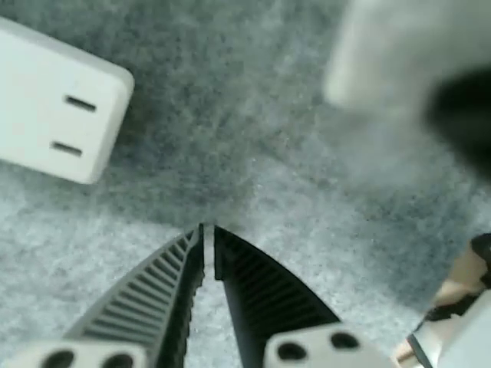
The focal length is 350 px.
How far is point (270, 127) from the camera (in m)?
0.110
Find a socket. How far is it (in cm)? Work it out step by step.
Position in the image: (65, 97)
Opposite edges: (26, 166), (69, 45)
Apparent span = √((69 - 26)² + (166 - 45)²) = 128 px
Actual span ≈ 3.2 cm
Distance from the camera = focal length × actual span / apparent span = 350 × 3.2 / 128 = 8.8 cm
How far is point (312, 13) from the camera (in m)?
0.097
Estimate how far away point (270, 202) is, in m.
0.122
